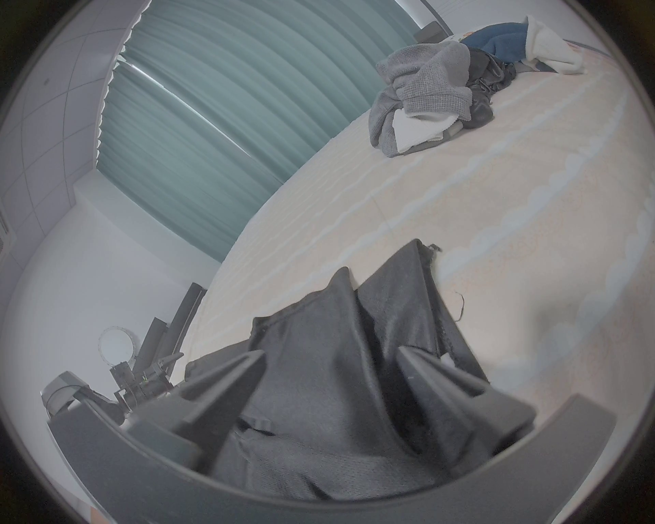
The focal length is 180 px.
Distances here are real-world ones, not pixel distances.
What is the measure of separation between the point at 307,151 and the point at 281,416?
154.2 centimetres

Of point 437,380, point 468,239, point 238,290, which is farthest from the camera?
point 238,290

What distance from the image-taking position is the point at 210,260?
7.697 feet

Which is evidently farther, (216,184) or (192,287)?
(192,287)

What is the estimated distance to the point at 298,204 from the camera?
0.491m

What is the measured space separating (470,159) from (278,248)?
36.0cm

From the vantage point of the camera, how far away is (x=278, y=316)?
20.9 cm

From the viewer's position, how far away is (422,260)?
0.114m

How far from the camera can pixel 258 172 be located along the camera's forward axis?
142.2 centimetres

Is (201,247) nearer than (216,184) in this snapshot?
No

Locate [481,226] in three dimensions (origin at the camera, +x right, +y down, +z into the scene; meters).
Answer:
(0.111, -0.026, 0.101)

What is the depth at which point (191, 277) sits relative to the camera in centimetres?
205.4

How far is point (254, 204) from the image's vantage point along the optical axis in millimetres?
1669

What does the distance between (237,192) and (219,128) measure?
627 mm

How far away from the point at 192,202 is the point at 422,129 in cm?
227.6

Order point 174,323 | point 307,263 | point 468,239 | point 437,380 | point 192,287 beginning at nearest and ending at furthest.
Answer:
1. point 437,380
2. point 468,239
3. point 307,263
4. point 174,323
5. point 192,287

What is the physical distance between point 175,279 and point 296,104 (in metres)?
2.406

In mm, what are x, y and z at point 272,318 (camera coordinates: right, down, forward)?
(-70, 73, 217)

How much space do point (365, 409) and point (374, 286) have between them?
85mm

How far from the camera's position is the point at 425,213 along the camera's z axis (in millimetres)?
145

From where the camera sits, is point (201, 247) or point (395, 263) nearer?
point (395, 263)

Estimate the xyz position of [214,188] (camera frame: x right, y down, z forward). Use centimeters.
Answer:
(-114.4, -74.5, 154.0)

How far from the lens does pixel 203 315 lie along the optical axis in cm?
64.7
